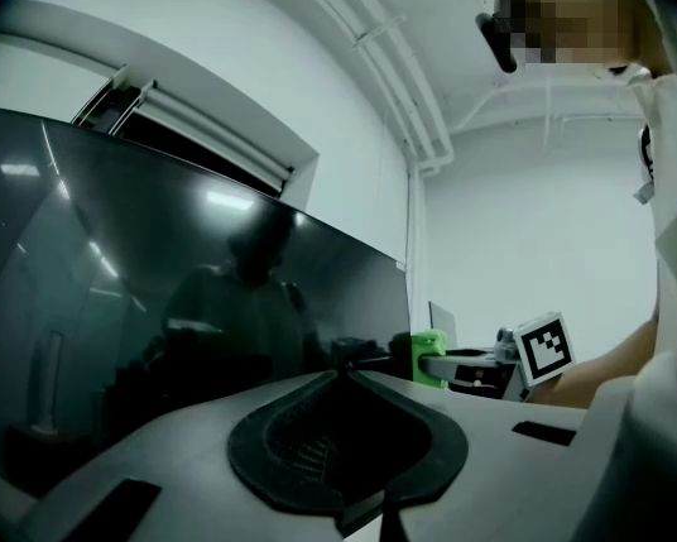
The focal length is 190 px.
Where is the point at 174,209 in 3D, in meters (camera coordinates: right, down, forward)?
(-0.120, -0.047, 0.113)

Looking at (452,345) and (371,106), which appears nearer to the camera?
(452,345)

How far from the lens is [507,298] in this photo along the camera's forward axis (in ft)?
4.009

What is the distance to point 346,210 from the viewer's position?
2.947 feet

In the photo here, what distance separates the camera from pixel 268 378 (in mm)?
128

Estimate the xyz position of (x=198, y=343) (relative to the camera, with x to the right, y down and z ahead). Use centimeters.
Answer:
(-9.1, 4.6, 10.3)

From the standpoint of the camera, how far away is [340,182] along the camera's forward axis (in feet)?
2.853

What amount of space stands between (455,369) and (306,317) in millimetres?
195

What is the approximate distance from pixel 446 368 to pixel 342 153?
3.323 ft

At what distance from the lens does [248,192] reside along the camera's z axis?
0.160 meters

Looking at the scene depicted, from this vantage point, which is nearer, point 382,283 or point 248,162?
point 382,283

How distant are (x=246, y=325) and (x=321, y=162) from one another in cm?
81.7

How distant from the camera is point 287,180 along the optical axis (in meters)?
0.854

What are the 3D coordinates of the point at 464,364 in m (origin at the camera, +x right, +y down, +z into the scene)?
(0.154, 0.113, 0.194)

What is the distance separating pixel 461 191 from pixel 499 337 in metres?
2.001

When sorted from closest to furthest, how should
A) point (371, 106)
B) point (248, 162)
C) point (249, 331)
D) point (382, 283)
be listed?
1. point (249, 331)
2. point (382, 283)
3. point (248, 162)
4. point (371, 106)

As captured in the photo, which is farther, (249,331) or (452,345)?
(452,345)

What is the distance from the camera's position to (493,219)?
1.434 metres

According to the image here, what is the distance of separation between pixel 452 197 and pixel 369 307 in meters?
2.025

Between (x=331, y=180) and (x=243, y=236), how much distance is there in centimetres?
77.2

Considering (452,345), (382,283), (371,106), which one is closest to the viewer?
(382,283)

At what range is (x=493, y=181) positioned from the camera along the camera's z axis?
1.497 m

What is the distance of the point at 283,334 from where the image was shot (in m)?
0.146
